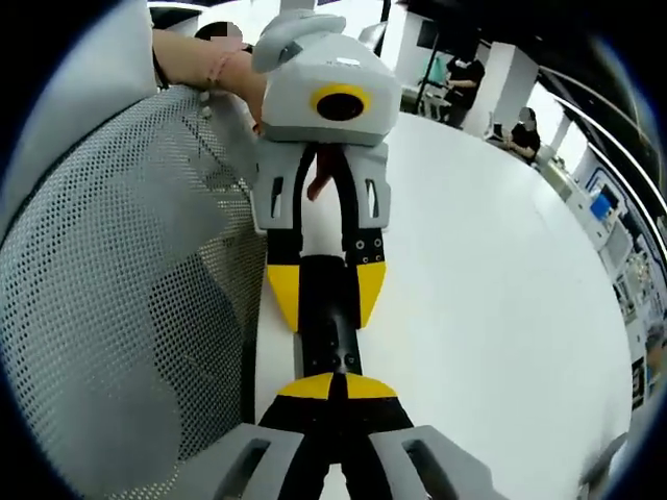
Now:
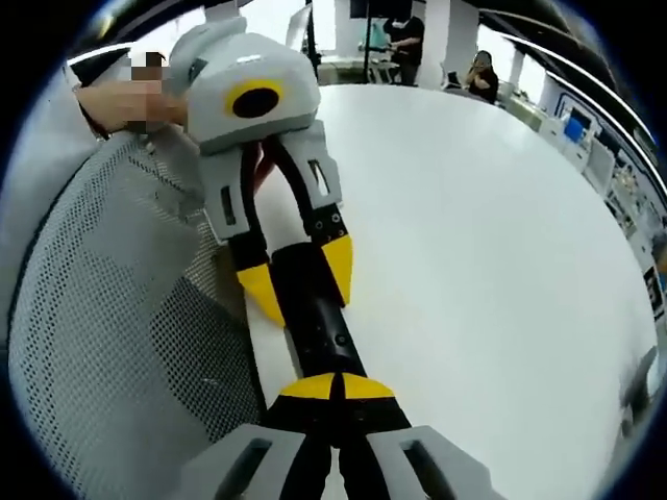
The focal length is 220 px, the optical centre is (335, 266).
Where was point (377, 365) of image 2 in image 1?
hidden
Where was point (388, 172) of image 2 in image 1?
[427, 209]
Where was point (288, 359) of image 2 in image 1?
[291, 366]
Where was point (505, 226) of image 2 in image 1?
[521, 290]
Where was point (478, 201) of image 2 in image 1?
[502, 260]
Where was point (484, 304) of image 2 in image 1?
[486, 359]
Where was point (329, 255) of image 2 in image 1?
[361, 277]
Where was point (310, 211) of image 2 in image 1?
[355, 229]
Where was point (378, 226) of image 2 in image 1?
[409, 260]
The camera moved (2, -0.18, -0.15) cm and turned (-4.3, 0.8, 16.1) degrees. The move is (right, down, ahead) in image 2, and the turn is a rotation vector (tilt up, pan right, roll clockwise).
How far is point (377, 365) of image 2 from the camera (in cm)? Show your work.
Match in image 1: hidden, so can't triangulate
Depth by eye ~ 13.9 cm
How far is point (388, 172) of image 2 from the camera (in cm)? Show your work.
Match in image 1: (427, 209)
Lens distortion: too large to triangulate
Depth by eye ~ 25.1 cm
